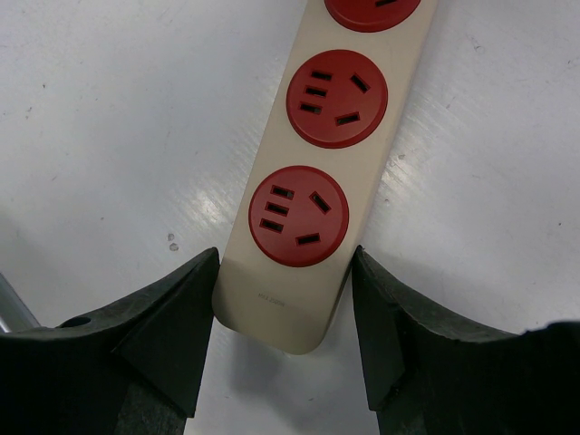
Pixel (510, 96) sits 14cm from the camera.
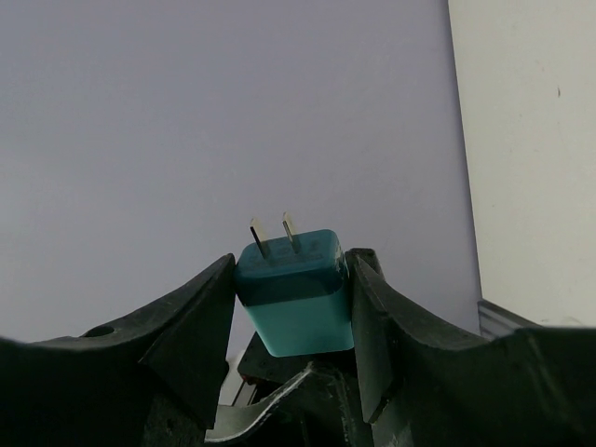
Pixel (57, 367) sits 5cm from the camera.
